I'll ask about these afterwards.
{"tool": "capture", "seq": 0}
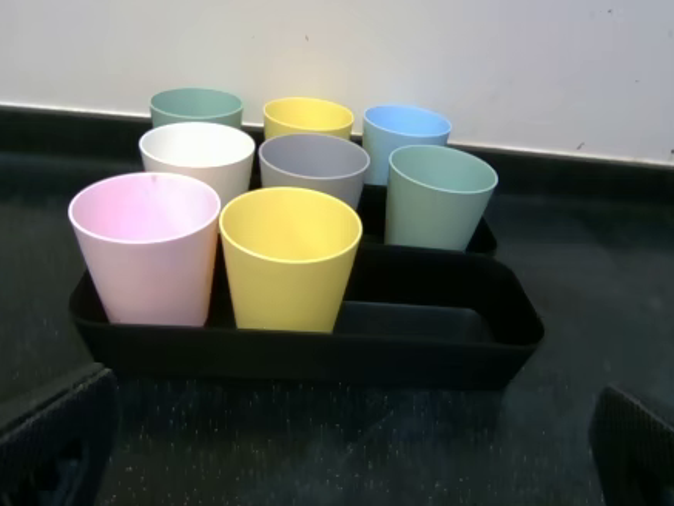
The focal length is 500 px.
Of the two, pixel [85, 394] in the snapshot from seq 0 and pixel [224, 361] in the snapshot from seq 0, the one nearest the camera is pixel [85, 394] in the snapshot from seq 0.
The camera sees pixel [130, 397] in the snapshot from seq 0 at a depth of 275 millimeters.
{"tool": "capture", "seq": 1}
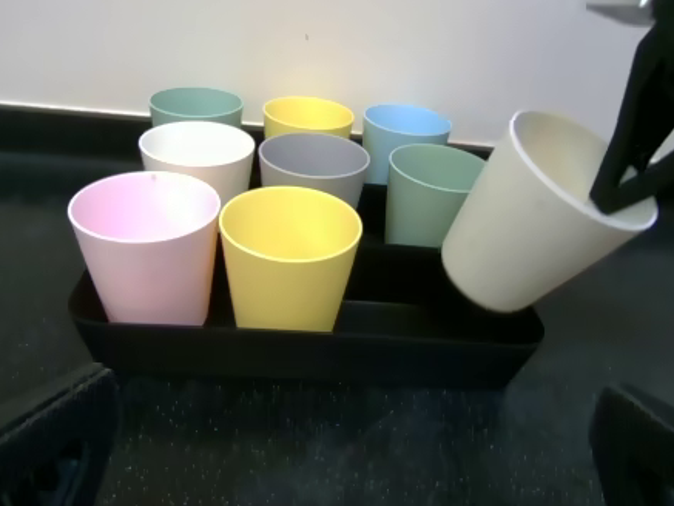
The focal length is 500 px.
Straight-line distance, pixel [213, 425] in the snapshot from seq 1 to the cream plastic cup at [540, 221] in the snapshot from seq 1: 193 millimeters.
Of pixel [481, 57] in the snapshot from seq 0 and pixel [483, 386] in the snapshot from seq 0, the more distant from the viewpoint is pixel [481, 57] in the snapshot from seq 0.
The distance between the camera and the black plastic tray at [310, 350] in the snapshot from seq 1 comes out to 280 millimeters.
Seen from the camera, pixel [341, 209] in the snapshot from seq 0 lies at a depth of 297 millimeters.
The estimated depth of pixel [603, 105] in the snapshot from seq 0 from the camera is 504 millimeters.
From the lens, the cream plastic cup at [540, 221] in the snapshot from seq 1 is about 225 millimeters away.
